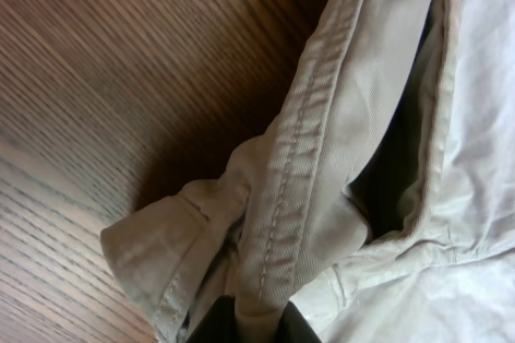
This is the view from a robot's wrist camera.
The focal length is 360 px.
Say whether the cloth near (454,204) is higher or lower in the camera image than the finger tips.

higher

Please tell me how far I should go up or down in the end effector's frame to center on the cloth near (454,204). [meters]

down 0.047

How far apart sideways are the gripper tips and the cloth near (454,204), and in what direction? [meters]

right 0.140

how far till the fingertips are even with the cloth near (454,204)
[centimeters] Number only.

14.8

